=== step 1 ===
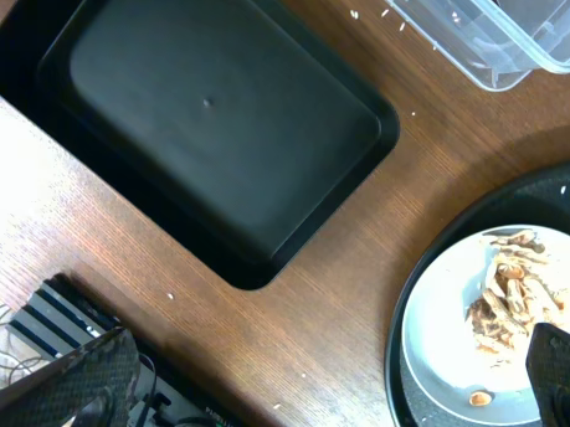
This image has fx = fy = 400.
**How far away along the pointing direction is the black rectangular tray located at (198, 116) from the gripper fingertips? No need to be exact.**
11 inches

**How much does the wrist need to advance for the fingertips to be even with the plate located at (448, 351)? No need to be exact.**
8 inches

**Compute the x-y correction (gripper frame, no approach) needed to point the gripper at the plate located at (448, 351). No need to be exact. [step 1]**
4 inches right, 8 inches down

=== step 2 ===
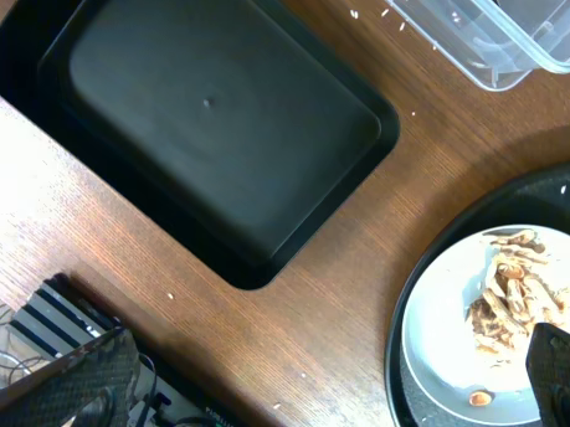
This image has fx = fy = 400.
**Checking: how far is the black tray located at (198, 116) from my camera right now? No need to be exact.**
13 inches

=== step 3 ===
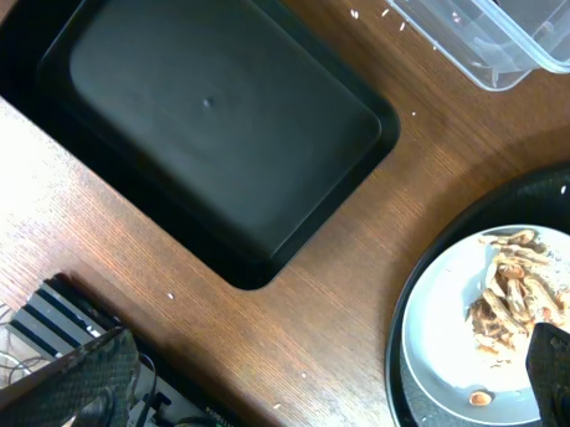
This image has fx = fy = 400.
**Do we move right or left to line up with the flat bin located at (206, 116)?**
left

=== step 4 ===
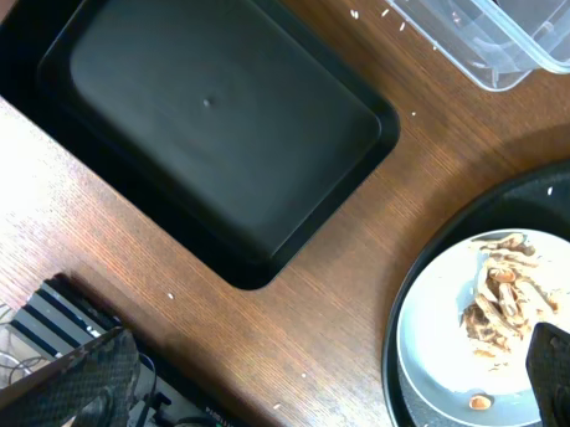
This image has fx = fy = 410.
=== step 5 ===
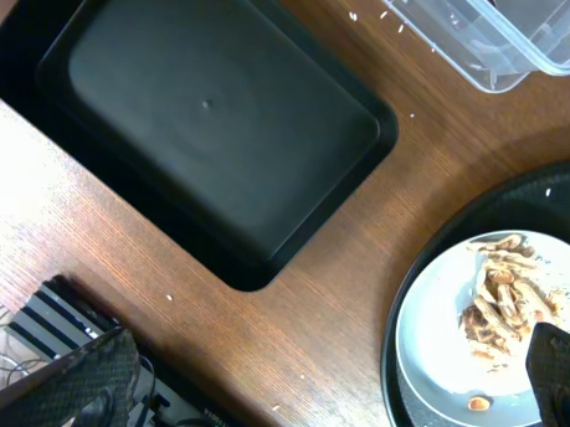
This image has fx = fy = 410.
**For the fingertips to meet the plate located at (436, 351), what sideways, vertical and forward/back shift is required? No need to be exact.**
4 inches right, 8 inches down, 8 inches forward

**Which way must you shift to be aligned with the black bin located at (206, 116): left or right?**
left

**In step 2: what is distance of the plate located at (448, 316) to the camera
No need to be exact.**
14 inches

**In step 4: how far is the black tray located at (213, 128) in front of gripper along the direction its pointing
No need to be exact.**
10 inches

